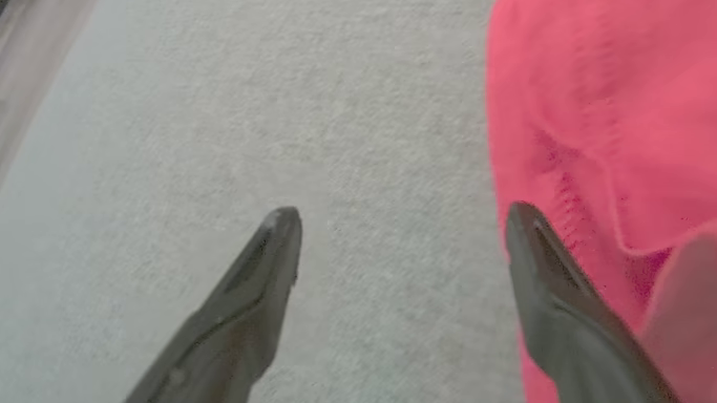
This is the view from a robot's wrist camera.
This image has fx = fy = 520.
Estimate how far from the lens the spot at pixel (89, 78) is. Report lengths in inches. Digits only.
15.6
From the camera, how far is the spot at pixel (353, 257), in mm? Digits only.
187
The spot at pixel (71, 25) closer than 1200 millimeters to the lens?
no
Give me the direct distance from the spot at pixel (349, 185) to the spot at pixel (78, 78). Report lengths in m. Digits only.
0.321
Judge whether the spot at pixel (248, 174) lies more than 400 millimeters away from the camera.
no
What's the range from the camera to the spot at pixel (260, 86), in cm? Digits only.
25.5
